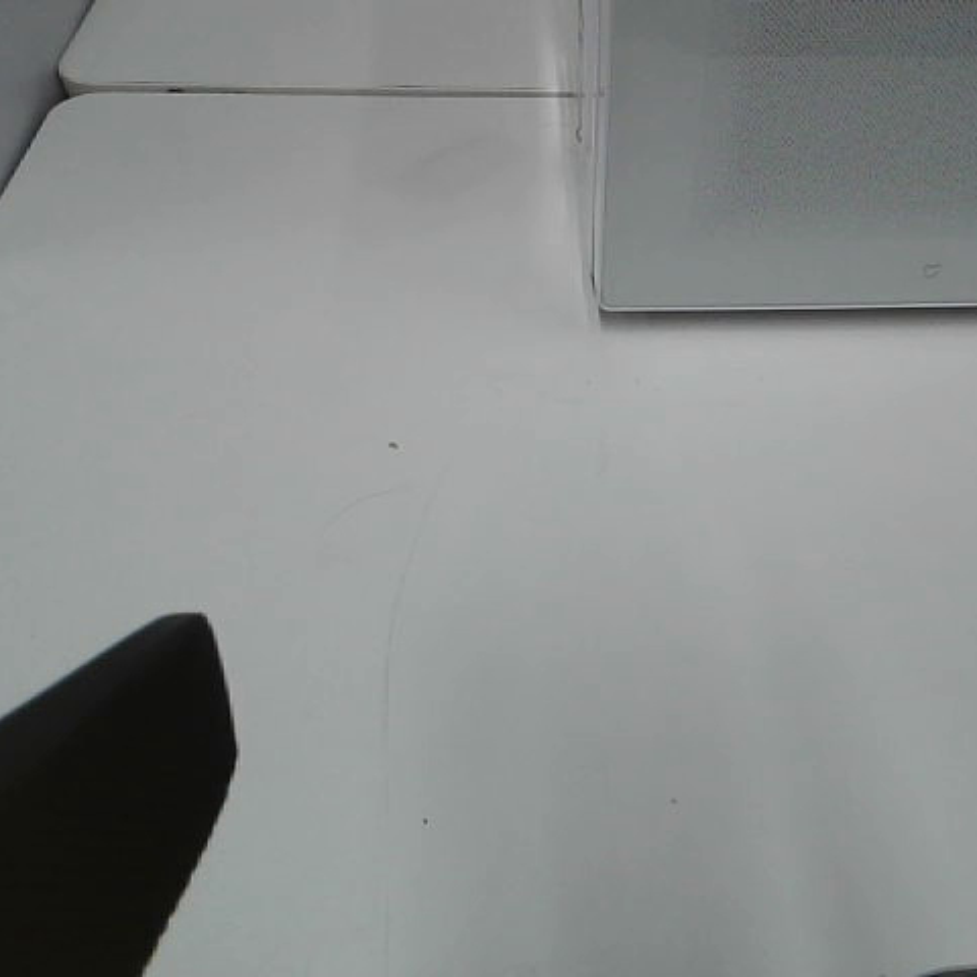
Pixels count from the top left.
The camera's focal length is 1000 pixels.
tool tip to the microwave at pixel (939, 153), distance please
approximately 425 millimeters
